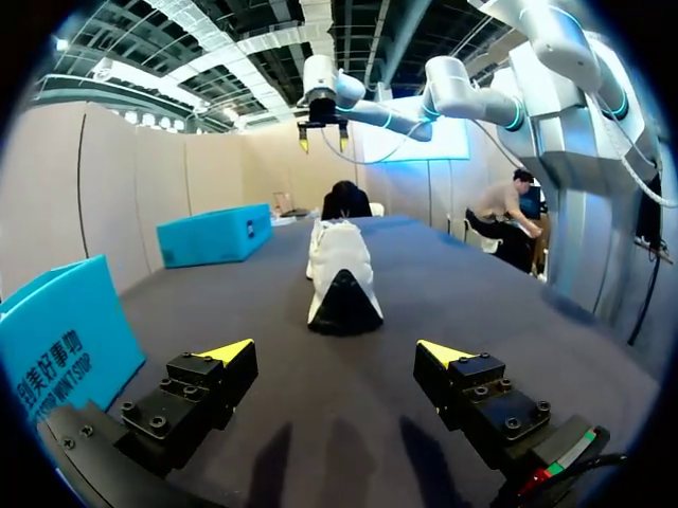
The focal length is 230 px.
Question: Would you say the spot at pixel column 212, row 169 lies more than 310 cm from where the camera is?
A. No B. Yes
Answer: A.

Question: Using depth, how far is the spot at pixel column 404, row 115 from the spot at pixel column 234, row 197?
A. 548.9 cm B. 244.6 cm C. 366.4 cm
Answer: B.

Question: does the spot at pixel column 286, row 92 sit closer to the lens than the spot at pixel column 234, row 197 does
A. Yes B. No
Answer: B.

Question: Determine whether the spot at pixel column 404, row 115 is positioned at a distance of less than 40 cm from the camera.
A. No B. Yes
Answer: A.

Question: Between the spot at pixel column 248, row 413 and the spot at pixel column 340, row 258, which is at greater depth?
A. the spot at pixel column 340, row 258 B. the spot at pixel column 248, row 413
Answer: A.

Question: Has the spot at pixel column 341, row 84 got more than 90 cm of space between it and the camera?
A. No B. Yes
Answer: A.

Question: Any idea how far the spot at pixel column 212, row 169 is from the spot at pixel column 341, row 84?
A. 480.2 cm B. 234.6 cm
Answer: B.

